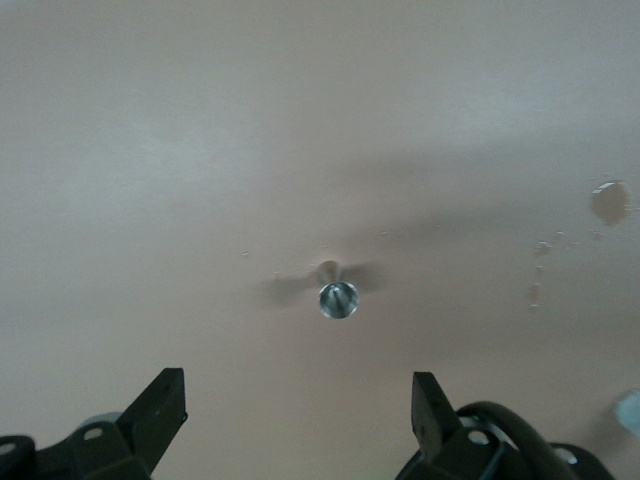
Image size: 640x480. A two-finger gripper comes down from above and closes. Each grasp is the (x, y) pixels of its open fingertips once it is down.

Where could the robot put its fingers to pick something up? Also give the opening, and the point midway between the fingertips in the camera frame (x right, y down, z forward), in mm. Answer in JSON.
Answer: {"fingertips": [[310, 301], [361, 284]], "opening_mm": 68, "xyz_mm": [17, 62, 496]}

